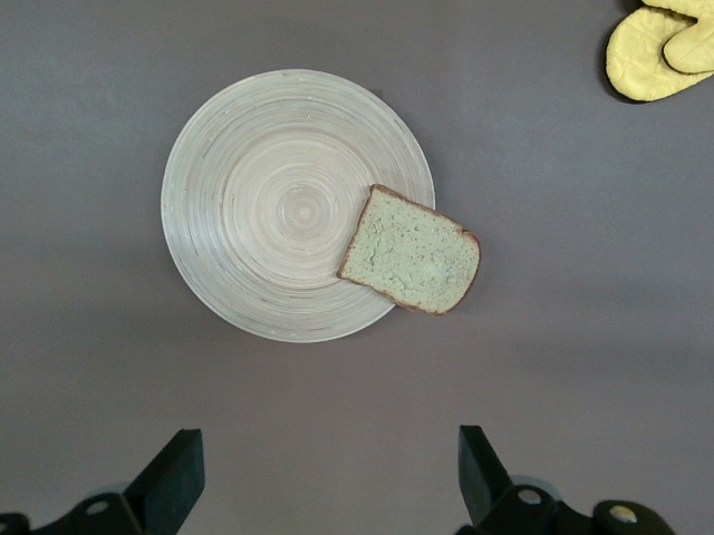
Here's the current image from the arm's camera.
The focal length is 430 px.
In terms of distance to the camera, between the surface at (209,56) and the surface at (275,492) the larger belongs to the surface at (275,492).
The surface at (275,492) and the surface at (299,80) are fifty-two centimetres apart.
Relative to the camera, the surface at (616,88) sits at a depth of forty-nine centimetres.
In camera coordinates, the surface at (514,51) has a depth of forty-nine centimetres.
The surface at (392,517) has a depth from the camera of fifty-nine centimetres.
From the surface at (514,51) to the surface at (392,517) it is sixty-one centimetres.
The actual distance between the surface at (114,279) and the surface at (616,88) is close to sixty-three centimetres.
